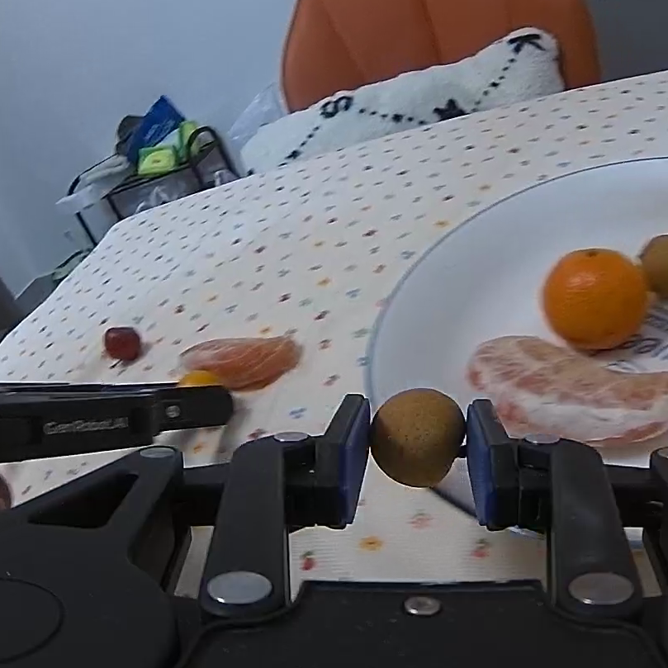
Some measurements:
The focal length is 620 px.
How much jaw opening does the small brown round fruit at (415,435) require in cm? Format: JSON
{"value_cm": 1.9}
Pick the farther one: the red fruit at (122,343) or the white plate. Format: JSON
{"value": "red fruit"}
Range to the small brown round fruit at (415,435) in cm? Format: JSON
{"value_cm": 12.4}
